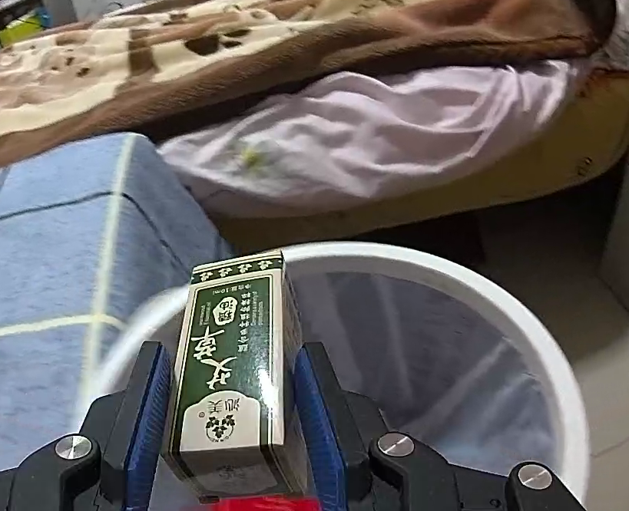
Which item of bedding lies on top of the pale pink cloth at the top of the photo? The brown patterned blanket
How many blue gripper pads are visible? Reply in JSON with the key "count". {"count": 2}
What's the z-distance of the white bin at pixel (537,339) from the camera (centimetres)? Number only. 21.2
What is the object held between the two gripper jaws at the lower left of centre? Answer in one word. Box
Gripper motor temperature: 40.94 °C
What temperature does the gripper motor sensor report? 40.94 °C
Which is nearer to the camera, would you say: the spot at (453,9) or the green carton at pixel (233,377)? green carton at pixel (233,377)
